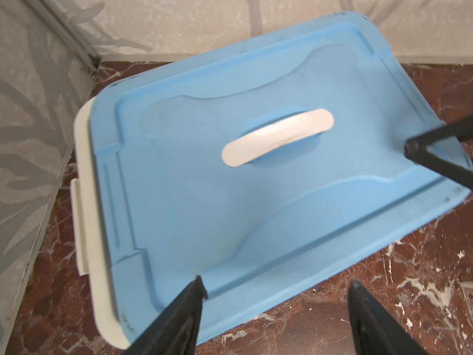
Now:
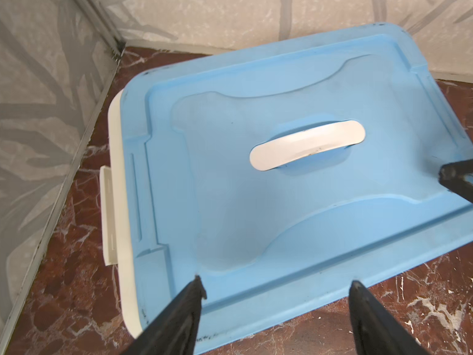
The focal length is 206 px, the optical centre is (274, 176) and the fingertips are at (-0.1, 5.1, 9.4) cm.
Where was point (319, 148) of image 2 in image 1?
[289, 139]
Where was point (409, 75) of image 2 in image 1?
[373, 60]
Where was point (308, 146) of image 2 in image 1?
[279, 138]
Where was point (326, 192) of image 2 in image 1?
[299, 180]
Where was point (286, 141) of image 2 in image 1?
[256, 135]
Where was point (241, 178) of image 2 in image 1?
[214, 177]
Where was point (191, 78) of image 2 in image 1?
[160, 84]
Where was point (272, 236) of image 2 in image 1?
[248, 229]
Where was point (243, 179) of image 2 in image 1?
[216, 178]
